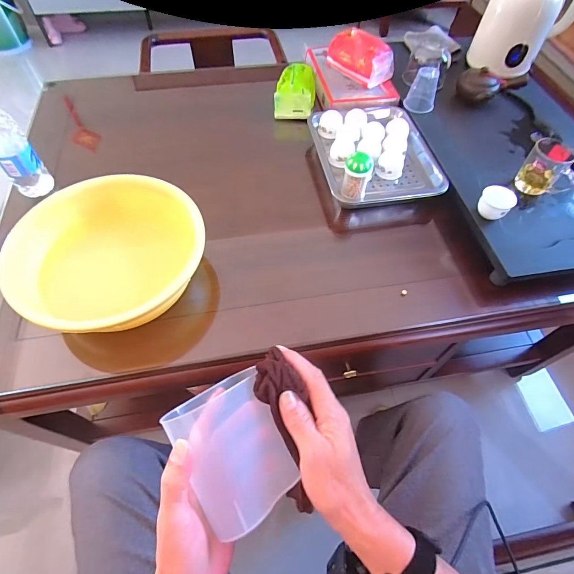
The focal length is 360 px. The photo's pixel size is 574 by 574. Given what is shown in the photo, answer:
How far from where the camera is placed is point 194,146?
2.511ft

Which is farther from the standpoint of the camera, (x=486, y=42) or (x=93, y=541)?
(x=486, y=42)

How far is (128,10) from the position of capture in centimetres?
203.3

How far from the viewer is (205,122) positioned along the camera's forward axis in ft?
2.743

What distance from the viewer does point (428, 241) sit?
74.7cm

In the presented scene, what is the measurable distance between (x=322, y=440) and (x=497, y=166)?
712 millimetres

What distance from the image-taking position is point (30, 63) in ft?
6.406

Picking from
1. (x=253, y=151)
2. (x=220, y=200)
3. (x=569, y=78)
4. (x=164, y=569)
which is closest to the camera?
(x=164, y=569)

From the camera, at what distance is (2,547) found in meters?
0.857

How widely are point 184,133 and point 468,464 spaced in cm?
80.7

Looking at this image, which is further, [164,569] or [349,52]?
[349,52]

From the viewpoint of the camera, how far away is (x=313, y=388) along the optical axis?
0.332 metres

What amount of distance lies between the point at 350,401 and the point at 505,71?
3.114ft

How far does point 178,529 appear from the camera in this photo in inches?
10.66

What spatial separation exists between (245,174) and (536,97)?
0.784 metres

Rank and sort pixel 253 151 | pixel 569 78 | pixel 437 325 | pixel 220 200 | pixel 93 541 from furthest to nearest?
pixel 569 78, pixel 253 151, pixel 220 200, pixel 437 325, pixel 93 541

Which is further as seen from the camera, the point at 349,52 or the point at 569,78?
the point at 569,78

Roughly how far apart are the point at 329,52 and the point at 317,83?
7.4 cm

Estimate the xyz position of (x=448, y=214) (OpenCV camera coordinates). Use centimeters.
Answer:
(32.7, -14.7, 72.1)

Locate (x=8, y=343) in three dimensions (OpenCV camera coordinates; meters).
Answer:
(-0.435, 0.088, 0.557)

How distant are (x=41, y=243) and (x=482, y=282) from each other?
77.4cm

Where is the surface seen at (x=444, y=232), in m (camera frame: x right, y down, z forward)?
(0.322, -0.111, 0.731)

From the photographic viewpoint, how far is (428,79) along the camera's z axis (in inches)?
31.18
